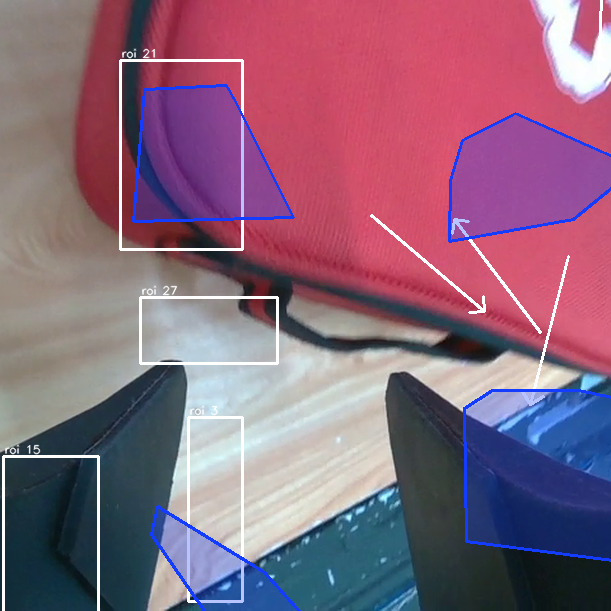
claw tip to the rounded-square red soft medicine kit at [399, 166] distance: 64 millimeters
